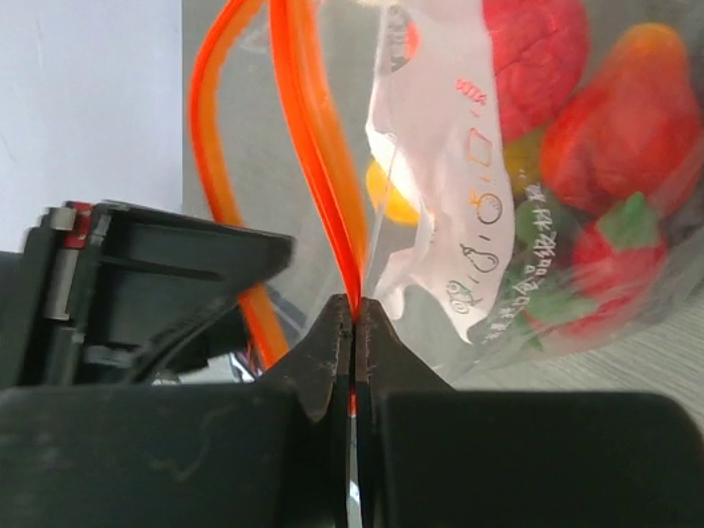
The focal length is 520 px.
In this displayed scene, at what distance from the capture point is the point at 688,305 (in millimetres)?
278

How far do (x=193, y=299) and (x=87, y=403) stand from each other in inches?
7.81

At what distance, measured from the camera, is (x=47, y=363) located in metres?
0.207

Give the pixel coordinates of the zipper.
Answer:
(326, 128)

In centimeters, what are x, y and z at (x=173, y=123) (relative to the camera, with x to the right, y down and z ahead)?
(-29.1, -23.1, 84.8)

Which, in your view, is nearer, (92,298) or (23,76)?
(92,298)

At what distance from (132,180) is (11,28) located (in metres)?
0.260

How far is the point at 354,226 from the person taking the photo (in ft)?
0.422

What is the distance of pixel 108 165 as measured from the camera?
0.818m

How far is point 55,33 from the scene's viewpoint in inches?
27.62

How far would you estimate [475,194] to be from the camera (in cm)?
15.4

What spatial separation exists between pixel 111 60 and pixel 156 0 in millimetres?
110

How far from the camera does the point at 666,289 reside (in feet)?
0.901

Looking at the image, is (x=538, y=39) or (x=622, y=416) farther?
(x=538, y=39)

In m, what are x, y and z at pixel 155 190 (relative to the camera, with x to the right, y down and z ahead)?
(-0.331, -0.124, 0.881)

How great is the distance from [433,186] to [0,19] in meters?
0.755

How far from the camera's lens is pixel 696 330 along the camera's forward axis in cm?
27.8

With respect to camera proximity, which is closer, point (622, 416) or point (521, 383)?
point (622, 416)
